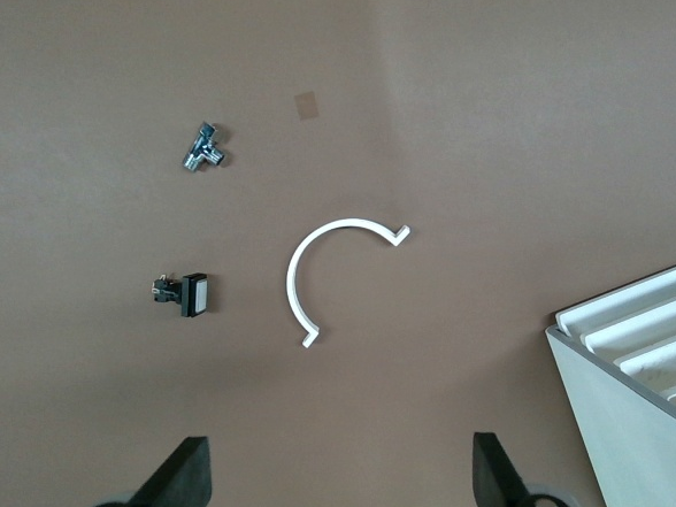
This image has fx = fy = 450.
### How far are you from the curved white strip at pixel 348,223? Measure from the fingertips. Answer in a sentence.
The Euclidean distance from the gripper fingertips to the curved white strip at pixel 348,223 is 16 inches.

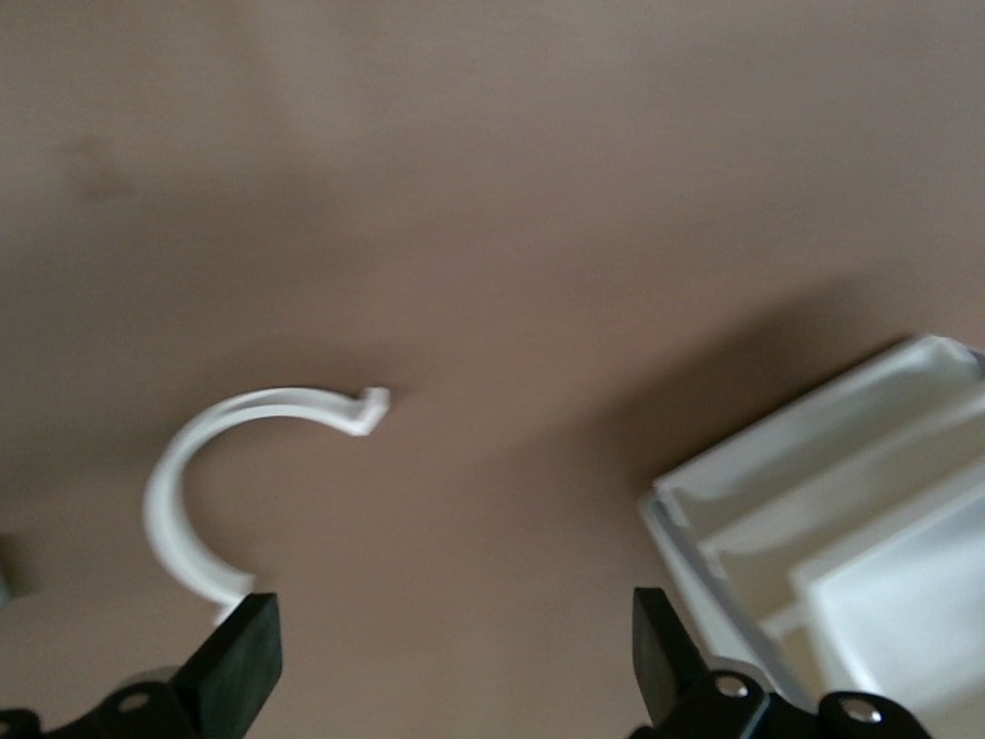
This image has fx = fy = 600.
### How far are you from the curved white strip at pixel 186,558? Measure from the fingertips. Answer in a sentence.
The Euclidean distance from the gripper fingertips to the curved white strip at pixel 186,558 is 12 inches.

